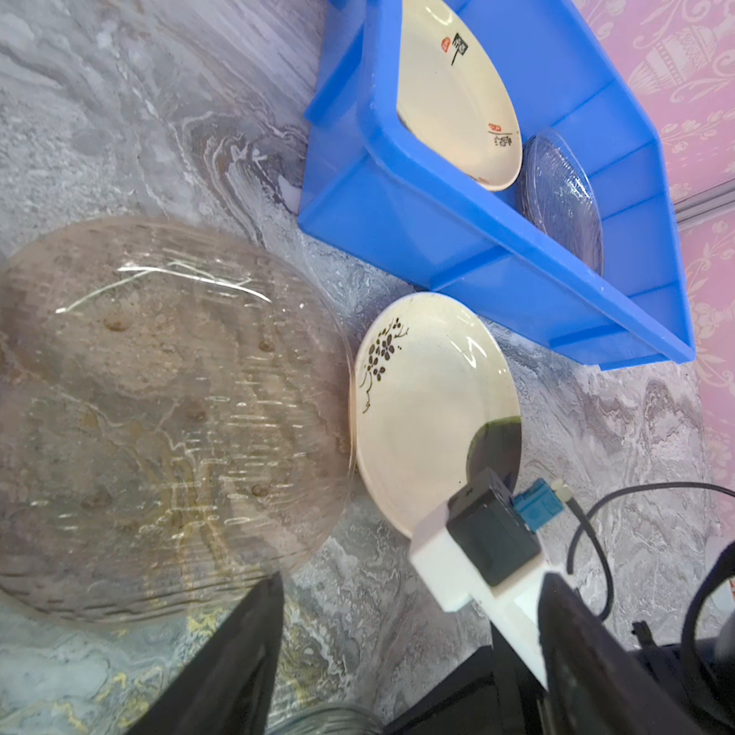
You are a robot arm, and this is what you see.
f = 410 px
<question>How far left or right should I steer the arm to line up with the cream plate at (434, 396)?</question>
<answer>Right: 1.8 centimetres</answer>
<question>Compute the lateral displacement of the plastic bin at (393, 205) from the center of the fingertips.</question>
<answer>Left: 0.6 centimetres</answer>
<question>After going 36 centimetres forward, am I still short of the plastic bin at (393, 205)? Write 1 for yes and 0 for no.</question>
<answer>0</answer>
